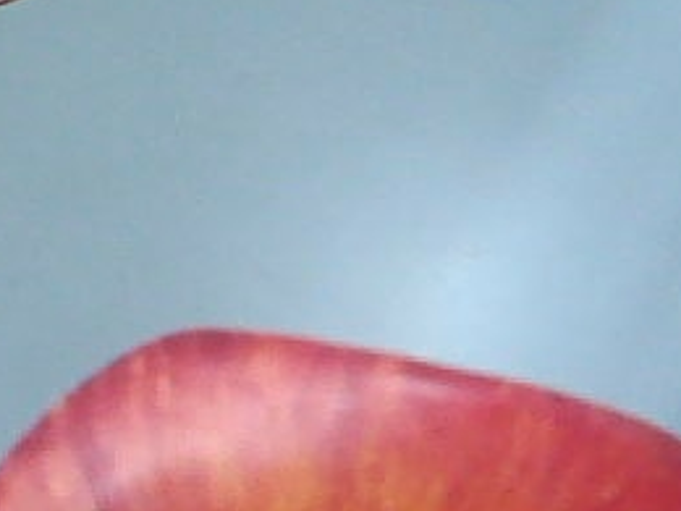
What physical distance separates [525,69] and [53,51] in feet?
1.838

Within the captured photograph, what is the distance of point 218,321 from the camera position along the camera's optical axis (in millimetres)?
1392

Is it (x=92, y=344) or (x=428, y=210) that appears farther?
(x=428, y=210)

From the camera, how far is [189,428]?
0.085 m

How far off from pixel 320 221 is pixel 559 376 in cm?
31.1

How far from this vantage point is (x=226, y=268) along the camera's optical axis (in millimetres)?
1371

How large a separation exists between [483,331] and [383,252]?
0.464 feet

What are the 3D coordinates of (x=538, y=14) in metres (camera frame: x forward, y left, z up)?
(1.621, -0.244, 0.297)

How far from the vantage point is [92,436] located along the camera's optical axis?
0.086 m

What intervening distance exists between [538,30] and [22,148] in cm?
63.5

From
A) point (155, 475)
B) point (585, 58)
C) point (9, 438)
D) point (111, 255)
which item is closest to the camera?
point (155, 475)

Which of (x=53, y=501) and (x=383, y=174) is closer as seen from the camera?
(x=53, y=501)

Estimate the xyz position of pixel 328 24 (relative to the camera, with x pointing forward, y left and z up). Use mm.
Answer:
(1597, 15, 280)

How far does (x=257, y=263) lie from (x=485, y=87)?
1.217ft

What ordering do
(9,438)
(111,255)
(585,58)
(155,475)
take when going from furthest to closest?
(585,58), (111,255), (9,438), (155,475)

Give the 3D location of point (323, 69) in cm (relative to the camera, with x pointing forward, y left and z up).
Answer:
(155.2, 2.1, 22.0)

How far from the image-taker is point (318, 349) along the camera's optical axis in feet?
0.305

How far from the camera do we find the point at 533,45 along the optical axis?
1.588 m

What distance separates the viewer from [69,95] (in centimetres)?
150.9

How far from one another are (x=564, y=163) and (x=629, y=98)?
0.444ft

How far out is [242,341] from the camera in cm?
9.3

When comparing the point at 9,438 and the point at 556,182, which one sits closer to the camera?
the point at 9,438

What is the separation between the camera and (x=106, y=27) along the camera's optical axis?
1.578 m
